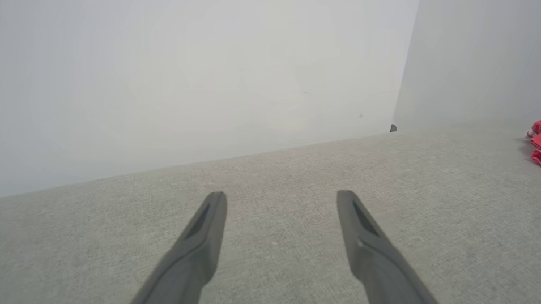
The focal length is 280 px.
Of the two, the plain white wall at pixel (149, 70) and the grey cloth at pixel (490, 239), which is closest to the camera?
The grey cloth.
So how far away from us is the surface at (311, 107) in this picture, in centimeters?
Approximately 61.8 centimetres.
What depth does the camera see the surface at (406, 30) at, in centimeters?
Approximately 60.6 centimetres.
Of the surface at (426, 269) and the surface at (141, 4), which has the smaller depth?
The surface at (426, 269).
